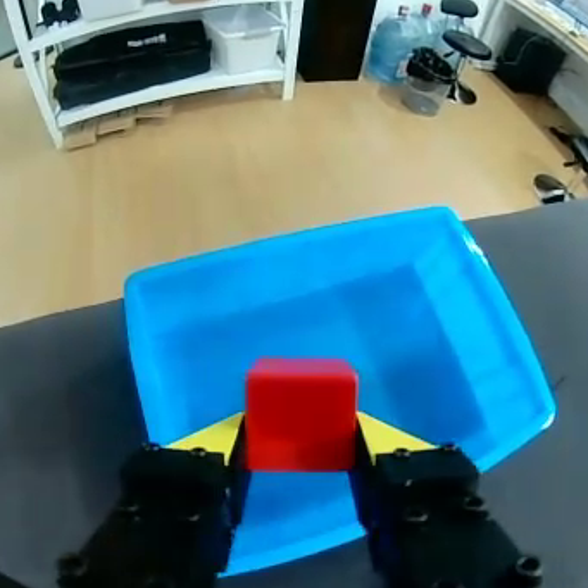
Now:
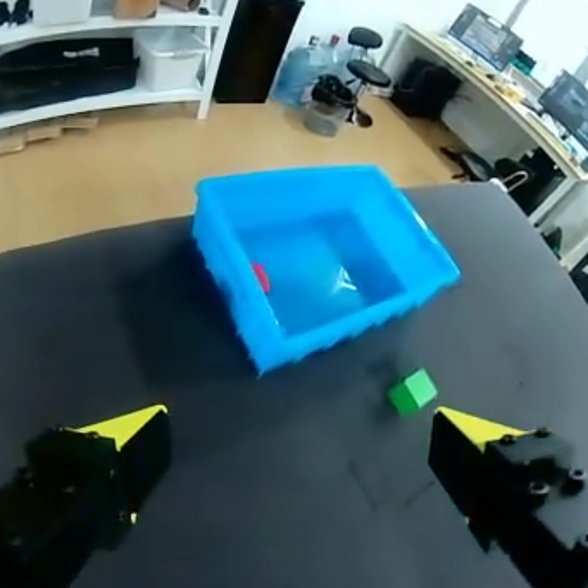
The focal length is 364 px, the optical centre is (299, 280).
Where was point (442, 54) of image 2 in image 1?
[543, 23]
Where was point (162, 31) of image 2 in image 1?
[234, 10]
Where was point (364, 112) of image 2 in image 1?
[467, 88]
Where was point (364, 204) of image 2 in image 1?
[432, 262]
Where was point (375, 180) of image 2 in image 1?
[446, 230]
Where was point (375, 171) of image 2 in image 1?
[447, 216]
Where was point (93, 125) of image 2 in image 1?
[168, 113]
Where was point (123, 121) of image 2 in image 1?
[202, 106]
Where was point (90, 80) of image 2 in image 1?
[159, 68]
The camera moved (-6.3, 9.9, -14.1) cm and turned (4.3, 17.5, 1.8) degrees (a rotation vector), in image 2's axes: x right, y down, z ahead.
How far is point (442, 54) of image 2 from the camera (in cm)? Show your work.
Match in image 1: (543, 23)
Lens distortion: too large to triangulate
Depth ≈ 200.0 cm
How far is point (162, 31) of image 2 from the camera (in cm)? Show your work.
Match in image 1: (234, 10)
Lens distortion: too large to triangulate
Depth ≈ 140.2 cm
